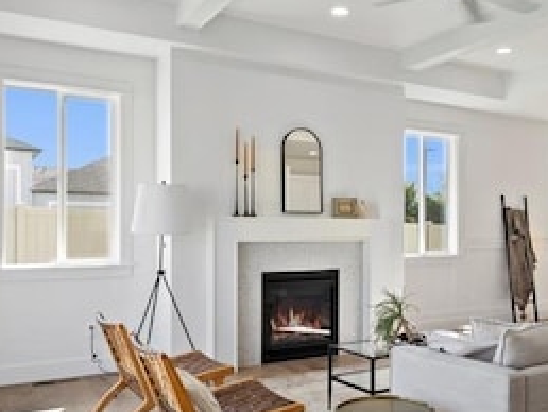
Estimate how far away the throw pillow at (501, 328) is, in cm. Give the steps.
Opposite edges: (469, 322), (527, 327)
True size: about 26.1 cm
Size in the image = sqrt((527 - 469)^2 + (327 - 322)^2) = 58 px
Focal length: about 630 px
Distance = focal length * true size / size in the image = 630 * 26.1 / 58 = 283.5 cm
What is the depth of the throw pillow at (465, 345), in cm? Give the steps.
Opposite edges: (425, 338), (495, 349)
True size: about 30.7 cm
Size in the image = sqrt((495 - 425)^2 + (349 - 338)^2) = 71 px
Distance = focal length * true size / size in the image = 630 * 30.7 / 71 = 272.4 cm
